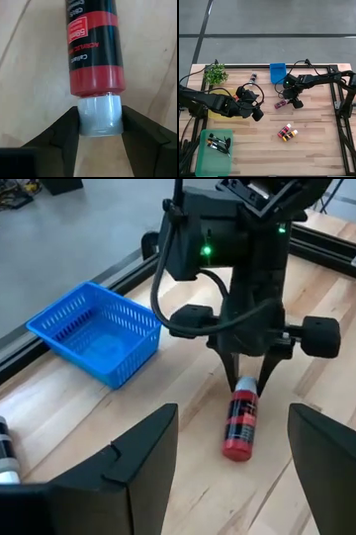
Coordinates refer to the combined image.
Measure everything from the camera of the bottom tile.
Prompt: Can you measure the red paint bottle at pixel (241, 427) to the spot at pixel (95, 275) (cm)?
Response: 191.5 cm

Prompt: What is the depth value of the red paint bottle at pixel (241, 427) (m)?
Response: 0.345 m

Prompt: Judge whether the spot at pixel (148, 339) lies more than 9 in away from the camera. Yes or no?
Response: Yes

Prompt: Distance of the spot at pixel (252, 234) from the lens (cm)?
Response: 29.0 cm

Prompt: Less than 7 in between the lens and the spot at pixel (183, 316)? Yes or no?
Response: No

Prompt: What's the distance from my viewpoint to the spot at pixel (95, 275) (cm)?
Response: 207.1 cm

